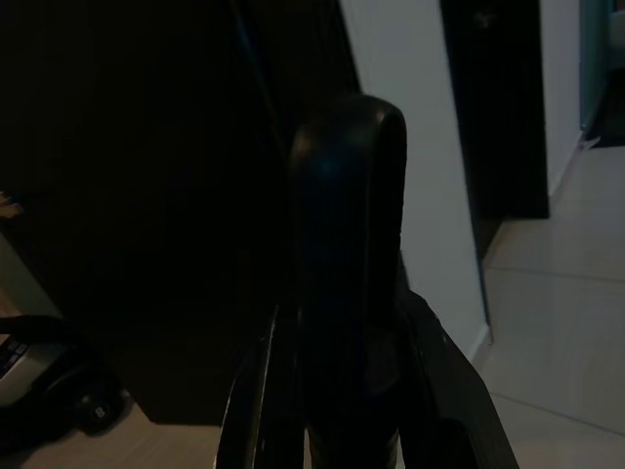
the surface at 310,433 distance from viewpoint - 84 millimeters.
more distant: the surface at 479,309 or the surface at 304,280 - The surface at 479,309.
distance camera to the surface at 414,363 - 74 millimeters.
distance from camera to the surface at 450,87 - 846 millimeters.
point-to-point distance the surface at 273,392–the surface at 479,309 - 1073 millimeters.
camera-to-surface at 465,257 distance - 940 millimeters.
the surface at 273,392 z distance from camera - 67 millimeters.
